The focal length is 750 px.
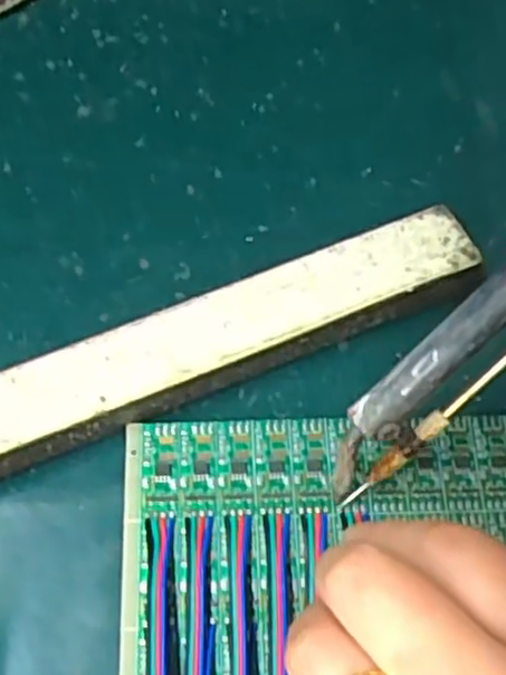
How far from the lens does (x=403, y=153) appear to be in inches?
12.39

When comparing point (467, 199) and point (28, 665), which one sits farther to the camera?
point (467, 199)

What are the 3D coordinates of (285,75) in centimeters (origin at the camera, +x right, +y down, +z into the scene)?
(1.4, -11.3, 33.7)

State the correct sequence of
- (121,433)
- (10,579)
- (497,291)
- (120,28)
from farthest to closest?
1. (120,28)
2. (121,433)
3. (10,579)
4. (497,291)

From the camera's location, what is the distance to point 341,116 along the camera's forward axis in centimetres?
32.7

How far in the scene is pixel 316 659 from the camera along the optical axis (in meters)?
0.16

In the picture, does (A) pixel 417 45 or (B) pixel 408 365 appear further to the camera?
(A) pixel 417 45

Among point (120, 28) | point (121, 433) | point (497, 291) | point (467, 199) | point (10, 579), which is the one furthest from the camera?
point (120, 28)

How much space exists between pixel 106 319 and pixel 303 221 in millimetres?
85

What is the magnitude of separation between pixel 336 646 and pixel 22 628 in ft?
0.34

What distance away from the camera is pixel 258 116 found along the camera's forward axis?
0.33 metres

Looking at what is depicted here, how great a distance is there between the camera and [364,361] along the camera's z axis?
0.877 ft

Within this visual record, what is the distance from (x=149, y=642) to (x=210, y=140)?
0.20m

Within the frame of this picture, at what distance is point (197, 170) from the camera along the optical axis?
0.31 metres

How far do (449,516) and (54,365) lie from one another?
135mm

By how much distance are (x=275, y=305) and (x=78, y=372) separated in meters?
0.07

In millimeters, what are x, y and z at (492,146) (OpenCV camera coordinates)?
(98, -77, 317)

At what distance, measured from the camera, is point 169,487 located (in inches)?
9.27

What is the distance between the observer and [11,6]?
0.35m

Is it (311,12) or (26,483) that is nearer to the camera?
(26,483)

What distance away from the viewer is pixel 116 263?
283 mm

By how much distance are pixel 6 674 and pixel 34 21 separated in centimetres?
27.3

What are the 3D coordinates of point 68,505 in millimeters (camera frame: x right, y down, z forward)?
(-59, 54, 236)
